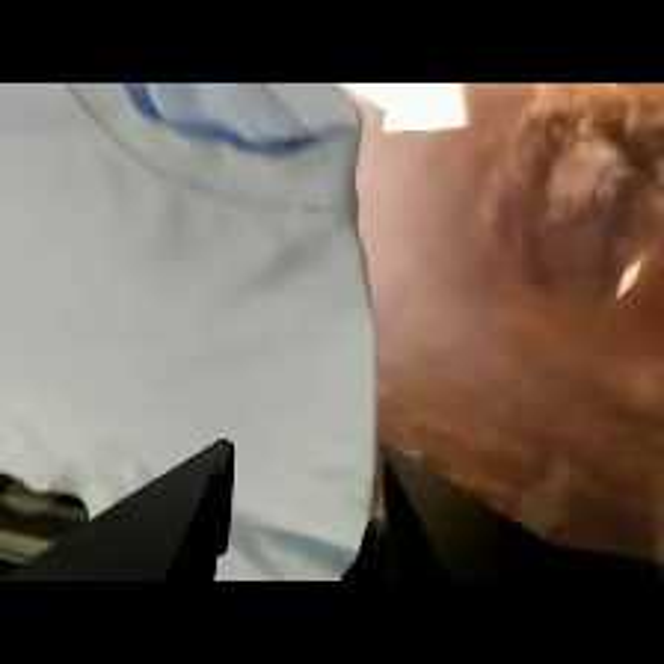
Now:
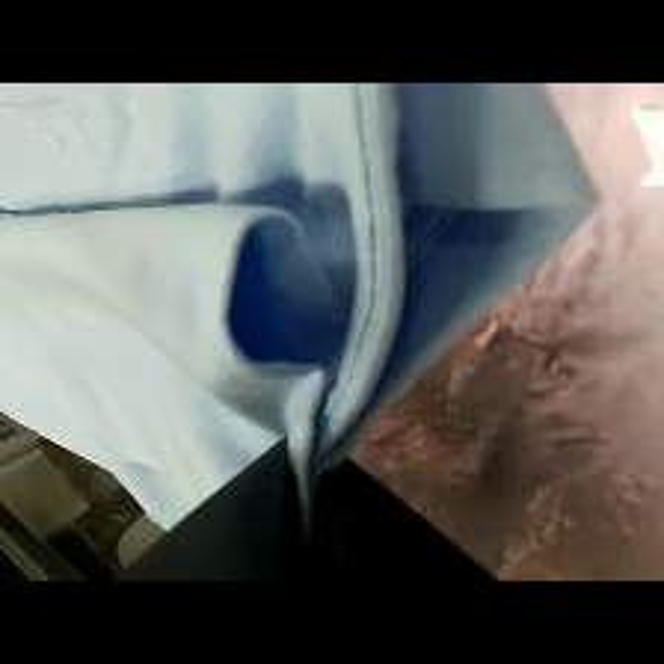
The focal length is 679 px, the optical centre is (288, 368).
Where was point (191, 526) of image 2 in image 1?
on the gripper
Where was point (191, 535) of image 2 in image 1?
on the gripper
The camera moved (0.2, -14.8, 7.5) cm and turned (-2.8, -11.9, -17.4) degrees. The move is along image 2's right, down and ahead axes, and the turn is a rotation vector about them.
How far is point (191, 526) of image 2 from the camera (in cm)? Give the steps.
In image 1: it moves with the camera, so can't triangulate
Depth by eye ~ 11.6 cm
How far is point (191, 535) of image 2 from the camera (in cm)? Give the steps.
In image 1: it moves with the camera, so can't triangulate
Depth by eye ~ 11.3 cm
